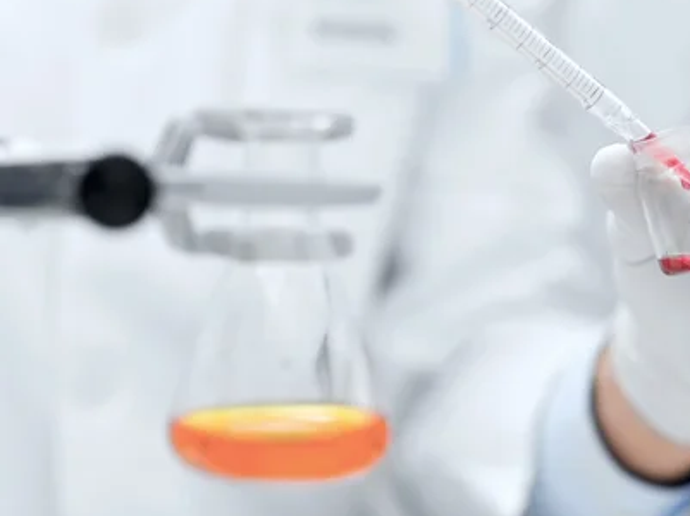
(1) What's the camera depth reading for point (78, 122)?
Solution: 877 mm
(2) Which one is more in the foreground, point (443, 262) or the metal clamp near (258, 236)?
Solution: the metal clamp near (258, 236)
(3) Do you think point (291, 317) or point (98, 356) is closer to the camera?
Solution: point (291, 317)
(4) is the conical flask near (279, 346) further away than 500 mm from cam
Solution: yep
(5) What distance separates the metal clamp near (258, 236) from the conical flask near (279, 346)?
Solution: 49 mm
(6) Can you measure point (443, 262) to point (291, 317)?
Solution: 254 mm
(7) So how far is point (98, 356) from point (78, 122)?
Solution: 103 mm
